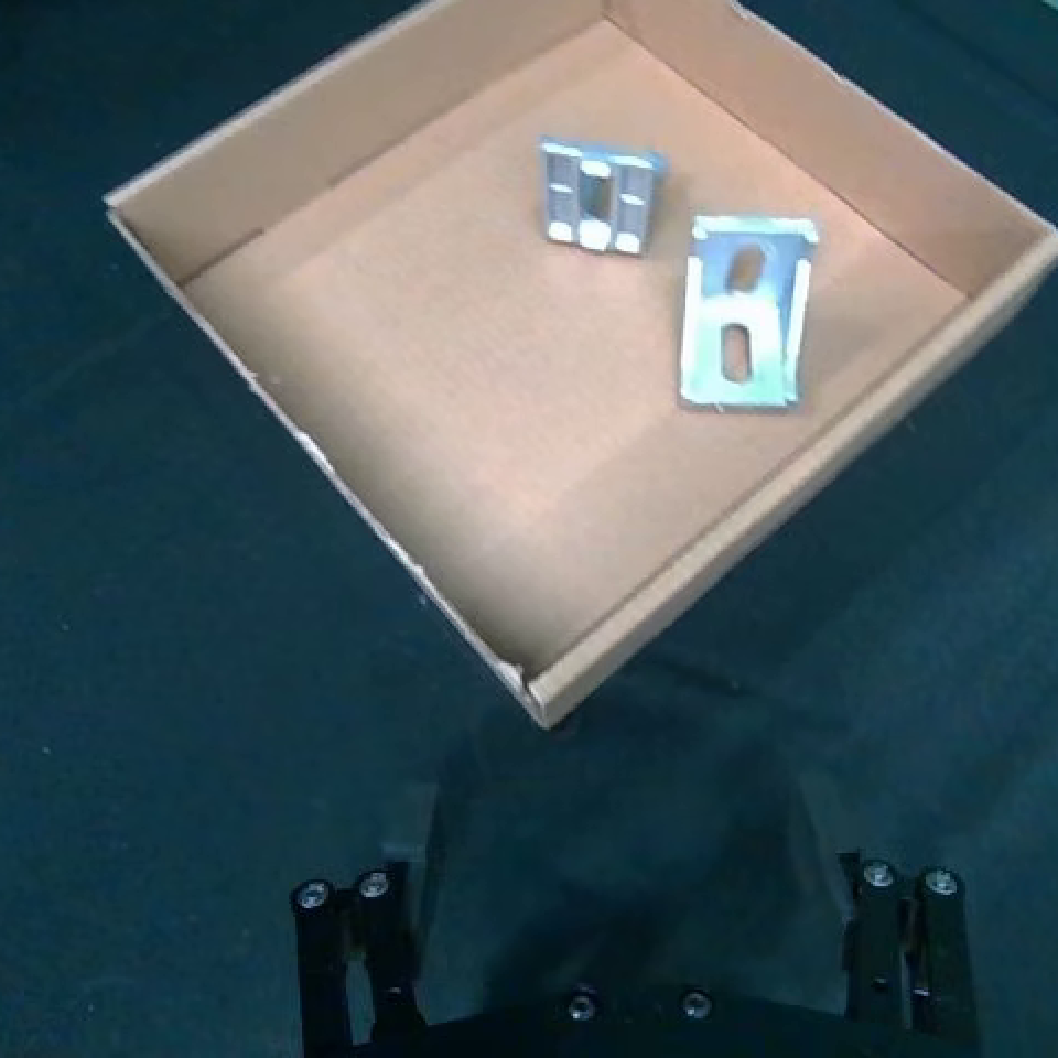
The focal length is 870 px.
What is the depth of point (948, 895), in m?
0.133
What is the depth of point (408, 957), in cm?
12.6
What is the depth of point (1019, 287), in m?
0.241
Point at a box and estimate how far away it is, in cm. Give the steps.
Pixel: (472, 373)
Opposite edges: (322, 469), (799, 46)
Size in the image = √((799 − 322)² + (469 − 46)²) = 638 px
True size ≈ 20.5 cm
Distance from the camera = focal length × true size / size in the image = 870 × 20.5 / 638 = 28.0 cm
